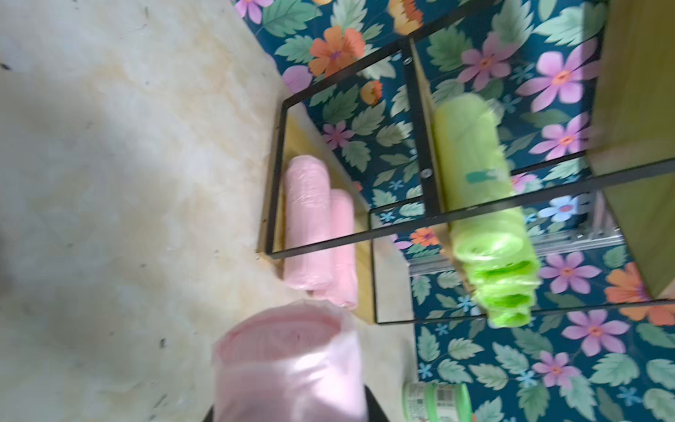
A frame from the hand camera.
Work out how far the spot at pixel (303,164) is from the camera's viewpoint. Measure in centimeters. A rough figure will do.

Maybe 35 cm.

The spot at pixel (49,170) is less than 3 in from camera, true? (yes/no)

No.

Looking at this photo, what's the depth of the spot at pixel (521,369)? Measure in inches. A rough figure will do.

28 in or so.

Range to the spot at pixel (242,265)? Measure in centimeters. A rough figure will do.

About 28 cm.

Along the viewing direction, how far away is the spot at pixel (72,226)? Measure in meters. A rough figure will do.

Roughly 0.16 m.

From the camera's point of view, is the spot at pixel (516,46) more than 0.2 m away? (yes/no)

Yes.

